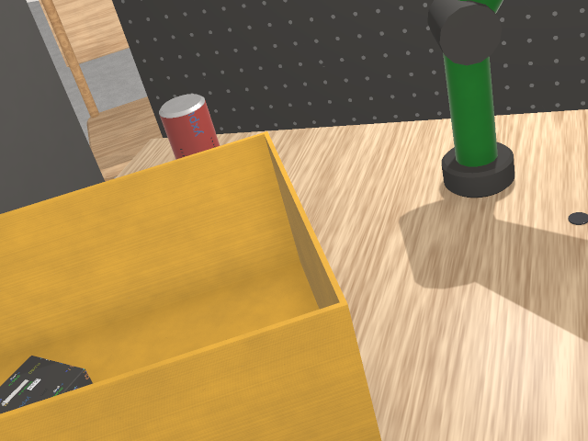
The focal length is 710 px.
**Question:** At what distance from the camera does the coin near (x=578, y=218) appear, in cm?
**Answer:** 77.0

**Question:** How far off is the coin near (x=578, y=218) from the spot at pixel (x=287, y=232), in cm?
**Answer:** 31.6

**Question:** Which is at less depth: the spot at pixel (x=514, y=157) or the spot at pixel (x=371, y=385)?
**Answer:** spot at pixel (x=371, y=385)

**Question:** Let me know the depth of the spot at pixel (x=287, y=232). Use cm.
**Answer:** 79.6

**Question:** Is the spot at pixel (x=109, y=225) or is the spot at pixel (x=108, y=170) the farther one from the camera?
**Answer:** spot at pixel (x=108, y=170)

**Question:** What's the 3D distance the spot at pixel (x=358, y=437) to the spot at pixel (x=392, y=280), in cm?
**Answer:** 24.0

